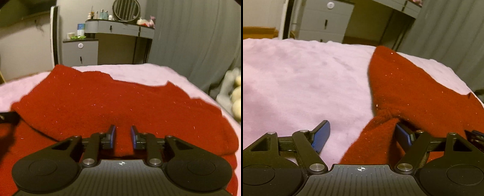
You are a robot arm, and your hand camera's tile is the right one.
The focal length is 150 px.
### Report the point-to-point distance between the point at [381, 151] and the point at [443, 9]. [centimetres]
148.8

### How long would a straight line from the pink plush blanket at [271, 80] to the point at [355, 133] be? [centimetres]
12.5

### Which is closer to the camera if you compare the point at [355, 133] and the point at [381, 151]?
point at [381, 151]

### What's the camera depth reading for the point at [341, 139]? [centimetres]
14.6

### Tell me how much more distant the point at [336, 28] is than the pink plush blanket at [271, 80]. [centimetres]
92.7

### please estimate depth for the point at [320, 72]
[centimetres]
21.4

